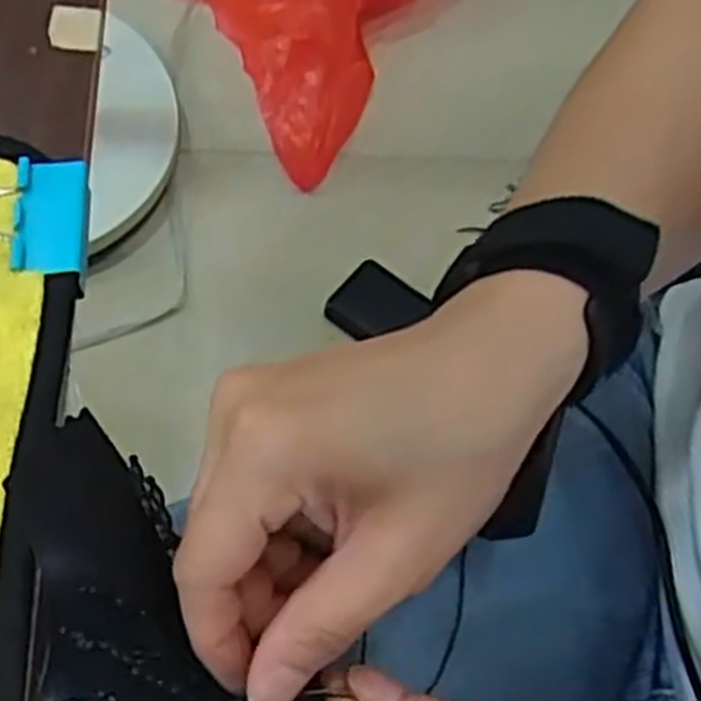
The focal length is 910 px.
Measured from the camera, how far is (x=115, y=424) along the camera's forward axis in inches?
32.90

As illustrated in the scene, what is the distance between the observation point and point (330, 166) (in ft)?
3.455

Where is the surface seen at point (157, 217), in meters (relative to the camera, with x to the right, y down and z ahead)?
(-0.203, -0.136, 0.963)

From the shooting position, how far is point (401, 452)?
0.224 m

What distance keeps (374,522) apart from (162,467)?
65.9 cm

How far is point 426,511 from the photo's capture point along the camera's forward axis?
8.98 inches

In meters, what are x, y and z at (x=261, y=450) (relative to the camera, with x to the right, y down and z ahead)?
(-0.021, 0.024, 0.217)

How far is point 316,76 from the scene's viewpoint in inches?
40.70

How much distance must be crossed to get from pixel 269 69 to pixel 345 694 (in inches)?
35.51

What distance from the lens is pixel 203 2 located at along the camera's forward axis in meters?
1.113

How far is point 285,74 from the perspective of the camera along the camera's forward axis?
3.453 ft

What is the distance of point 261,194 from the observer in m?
1.016

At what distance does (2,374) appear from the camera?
25.5cm

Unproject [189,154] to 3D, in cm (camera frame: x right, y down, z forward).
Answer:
(-17.5, -20.5, 100.3)
